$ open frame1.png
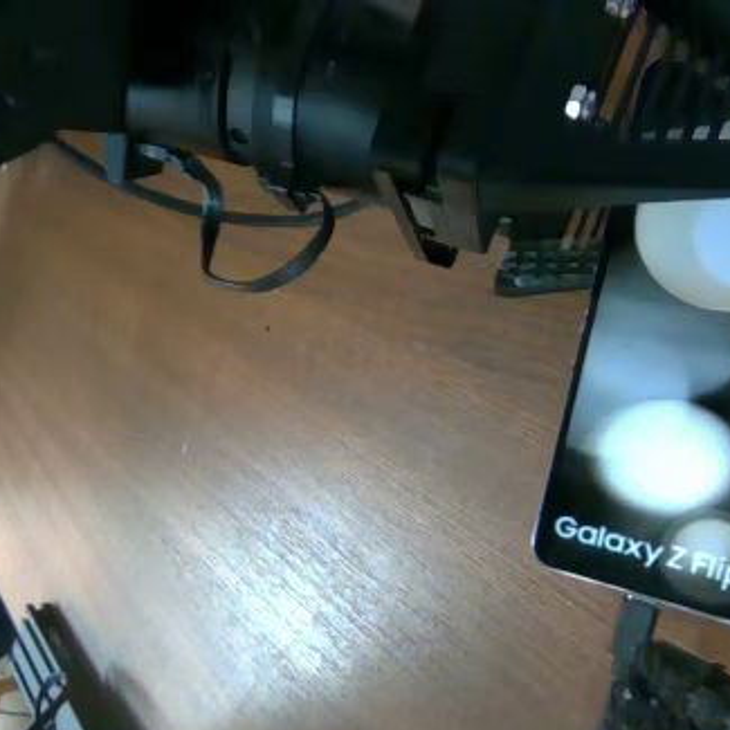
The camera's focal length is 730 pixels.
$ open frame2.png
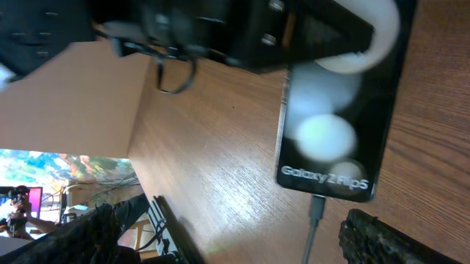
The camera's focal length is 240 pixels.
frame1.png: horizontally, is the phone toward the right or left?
right
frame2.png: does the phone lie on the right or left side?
right
